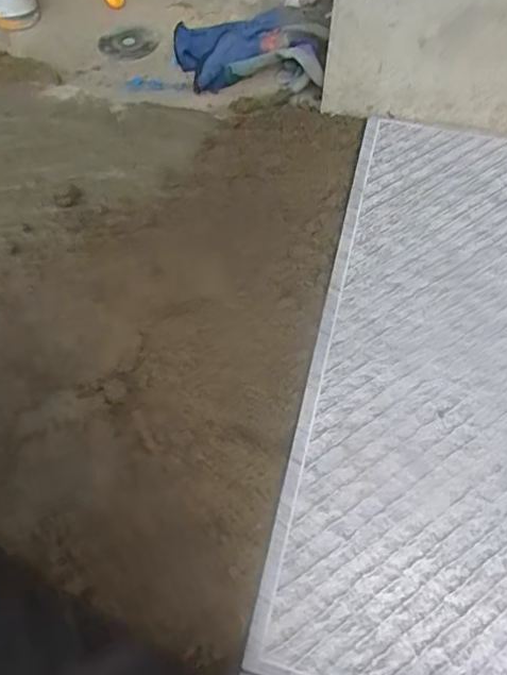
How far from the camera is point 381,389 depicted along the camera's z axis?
0.569 metres

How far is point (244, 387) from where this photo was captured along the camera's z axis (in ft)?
1.924

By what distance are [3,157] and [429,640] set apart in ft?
2.388

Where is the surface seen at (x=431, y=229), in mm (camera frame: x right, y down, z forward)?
(187, -115, 657)

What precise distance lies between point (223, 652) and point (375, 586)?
0.123 meters

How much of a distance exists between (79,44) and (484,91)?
1.959ft

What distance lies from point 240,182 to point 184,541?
1.298ft

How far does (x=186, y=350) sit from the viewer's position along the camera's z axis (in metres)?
0.626

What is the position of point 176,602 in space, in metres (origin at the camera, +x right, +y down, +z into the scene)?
(-0.060, 0.206, 0.504)

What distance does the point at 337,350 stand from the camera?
1.935 feet

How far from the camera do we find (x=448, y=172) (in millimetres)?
694

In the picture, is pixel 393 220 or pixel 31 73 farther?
pixel 31 73

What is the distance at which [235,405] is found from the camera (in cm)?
58.1

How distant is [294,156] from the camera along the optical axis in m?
0.716

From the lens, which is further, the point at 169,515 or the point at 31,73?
the point at 31,73

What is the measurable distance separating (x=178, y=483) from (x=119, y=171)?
422 mm

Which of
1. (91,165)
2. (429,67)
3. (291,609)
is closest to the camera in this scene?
(291,609)

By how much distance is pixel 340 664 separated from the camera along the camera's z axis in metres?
0.467

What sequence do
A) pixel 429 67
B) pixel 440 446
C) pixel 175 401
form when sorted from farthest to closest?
pixel 429 67 → pixel 175 401 → pixel 440 446

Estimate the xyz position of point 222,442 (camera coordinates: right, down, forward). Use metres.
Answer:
(-0.028, 0.092, 0.557)

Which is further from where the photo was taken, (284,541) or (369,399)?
(369,399)

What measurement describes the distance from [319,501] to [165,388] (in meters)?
0.188

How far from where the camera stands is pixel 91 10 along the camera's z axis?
90.7cm
